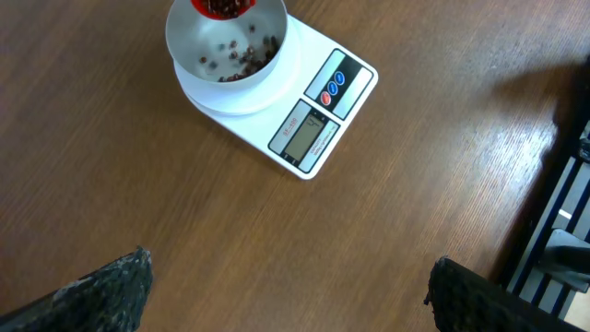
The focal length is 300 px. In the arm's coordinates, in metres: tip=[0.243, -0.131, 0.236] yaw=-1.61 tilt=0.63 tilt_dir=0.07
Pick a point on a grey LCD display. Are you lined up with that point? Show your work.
Grey LCD display: at (312, 125)
Spot straight below the gripper: (311, 233)
Offset right in the image ≈ 0.000 m
Offset up in the image ≈ 0.118 m
Image right, in the arm's axes = (cos(yaw), sin(yaw)) = (cos(-1.61), sin(-1.61)) = (-0.039, -0.999)
Image up, in the arm's axes = (-sin(yaw), cos(yaw)) = (0.999, -0.039)
Move = offset right * image right + offset up * image up = 0.000 * (-0.039, -0.999) + 0.118 * (0.999, -0.039) = (0.118, -0.005) m
Goal = tip + move = (0.243, -0.131) + (0.118, -0.005) = (0.361, -0.136) m
Length of the move = sqrt(0.118^2 + (-0.005)^2) = 0.118 m
Lined up (within 0.02 m)? 0.118 >= 0.02, so no
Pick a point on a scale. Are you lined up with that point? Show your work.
Scale: at (291, 114)
Spot straight below the gripper: (311, 233)
Offset right in the image ≈ -0.022 m
Offset up in the image ≈ 0.130 m
Image right, in the arm's axes = (cos(yaw), sin(yaw)) = (cos(-1.61), sin(-1.61)) = (-0.039, -0.999)
Image up, in the arm's axes = (-sin(yaw), cos(yaw)) = (0.999, -0.039)
Move = offset right * image right + offset up * image up = -0.022 * (-0.039, -0.999) + 0.130 * (0.999, -0.039) = (0.131, 0.017) m
Goal = tip + move = (0.243, -0.131) + (0.131, 0.017) = (0.374, -0.114) m
Length of the move = sqrt(0.131^2 + 0.017^2) = 0.132 m
Lined up (within 0.02 m)? 0.132 >= 0.02, so no
